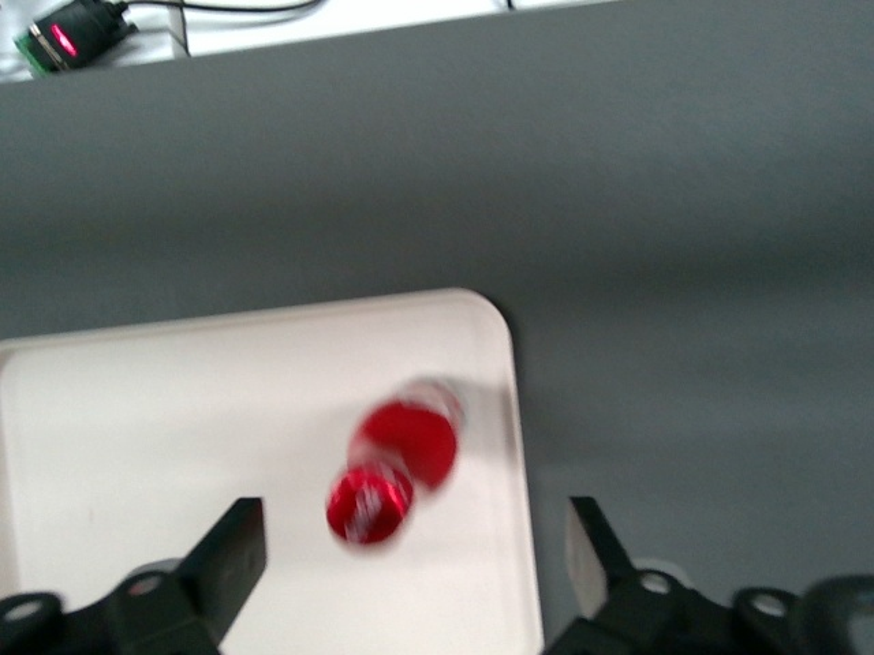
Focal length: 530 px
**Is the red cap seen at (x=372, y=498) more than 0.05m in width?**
No.

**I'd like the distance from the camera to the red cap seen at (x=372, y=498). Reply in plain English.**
Looking through the camera, the red cap seen at (x=372, y=498) is about 0.17m away.

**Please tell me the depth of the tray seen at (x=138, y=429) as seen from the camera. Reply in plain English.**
The scene depth at the tray seen at (x=138, y=429) is 0.37m.

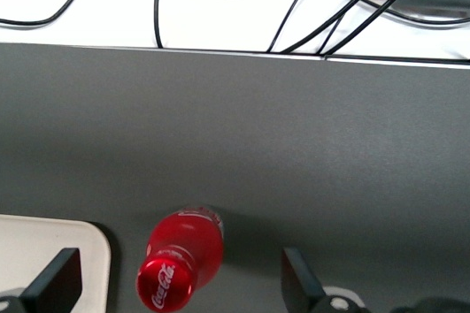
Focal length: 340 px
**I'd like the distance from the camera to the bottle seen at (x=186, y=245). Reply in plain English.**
Looking through the camera, the bottle seen at (x=186, y=245) is about 0.19m away.

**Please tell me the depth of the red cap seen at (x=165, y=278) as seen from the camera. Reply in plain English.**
The scene depth at the red cap seen at (x=165, y=278) is 0.16m.

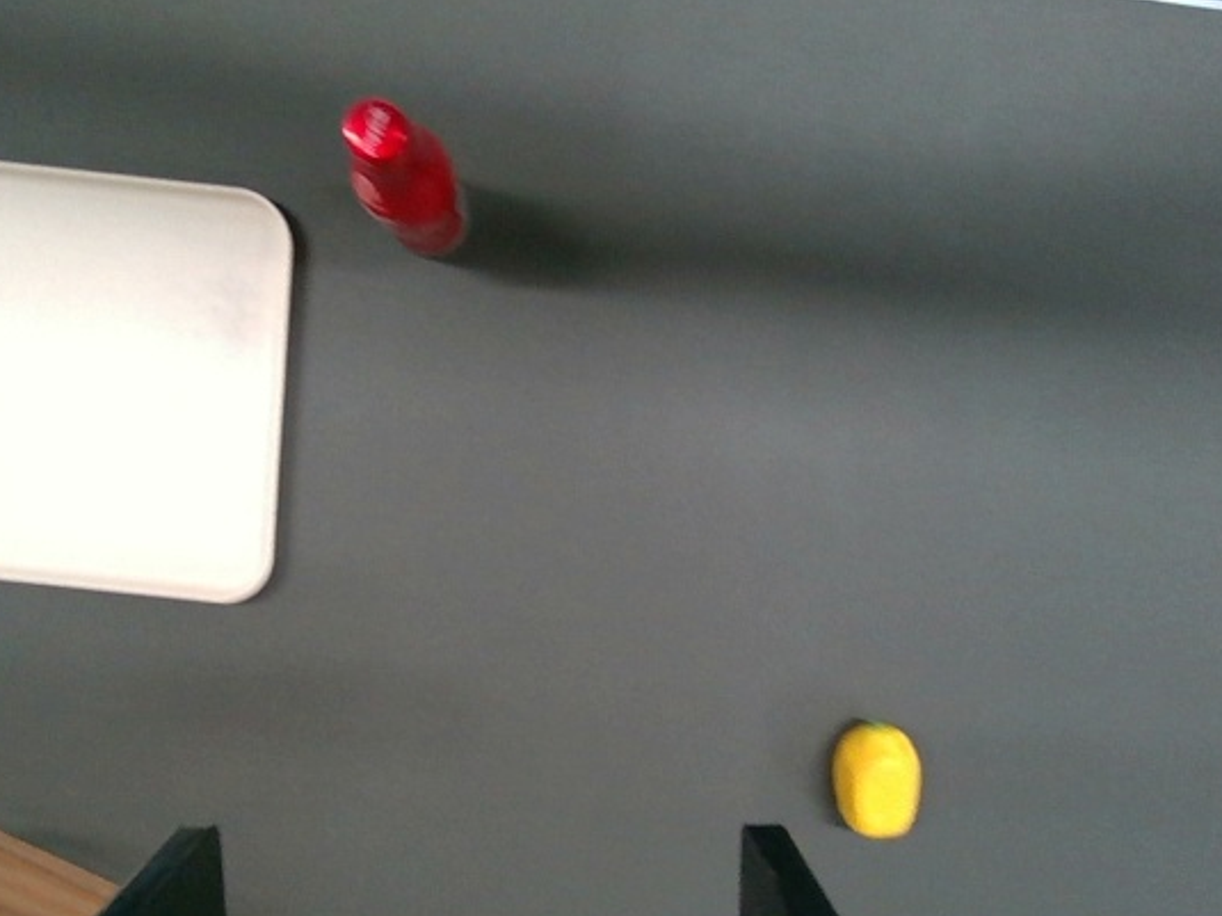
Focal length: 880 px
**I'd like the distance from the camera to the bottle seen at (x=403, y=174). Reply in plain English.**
Looking through the camera, the bottle seen at (x=403, y=174) is about 0.41m away.

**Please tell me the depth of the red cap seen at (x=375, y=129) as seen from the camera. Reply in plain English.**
The scene depth at the red cap seen at (x=375, y=129) is 0.38m.

